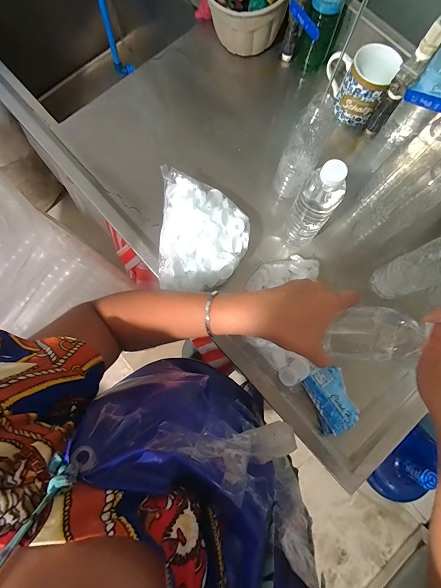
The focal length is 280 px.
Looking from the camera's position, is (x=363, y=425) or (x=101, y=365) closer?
(x=101, y=365)

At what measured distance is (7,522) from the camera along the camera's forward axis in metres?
0.156

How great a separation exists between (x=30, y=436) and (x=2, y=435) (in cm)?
1.6

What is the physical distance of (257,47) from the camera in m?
0.619

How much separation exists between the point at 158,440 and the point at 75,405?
0.269 feet

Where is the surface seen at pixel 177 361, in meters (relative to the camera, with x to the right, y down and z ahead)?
(-0.099, 0.155, 0.652)

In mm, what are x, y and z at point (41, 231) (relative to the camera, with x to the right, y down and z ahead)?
(-278, -98, 442)

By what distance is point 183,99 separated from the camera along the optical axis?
72.8cm

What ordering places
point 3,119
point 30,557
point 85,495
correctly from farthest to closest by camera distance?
1. point 3,119
2. point 85,495
3. point 30,557

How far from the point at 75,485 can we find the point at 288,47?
817mm

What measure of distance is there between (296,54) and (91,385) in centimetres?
76.1

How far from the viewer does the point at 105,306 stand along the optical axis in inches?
13.50

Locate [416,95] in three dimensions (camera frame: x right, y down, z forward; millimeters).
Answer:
(308, -311, 445)

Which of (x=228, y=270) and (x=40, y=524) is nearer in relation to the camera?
(x=40, y=524)

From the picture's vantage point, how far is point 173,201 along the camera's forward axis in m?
0.514

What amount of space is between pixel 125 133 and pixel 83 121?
110 mm

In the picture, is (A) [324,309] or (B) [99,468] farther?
(A) [324,309]

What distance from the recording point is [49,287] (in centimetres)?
46.3

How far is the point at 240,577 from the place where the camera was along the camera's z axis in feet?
0.622

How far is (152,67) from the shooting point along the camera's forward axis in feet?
2.104

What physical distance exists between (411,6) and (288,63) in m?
0.259

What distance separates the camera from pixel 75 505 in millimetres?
173

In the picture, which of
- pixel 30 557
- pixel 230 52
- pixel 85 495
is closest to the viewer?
pixel 30 557
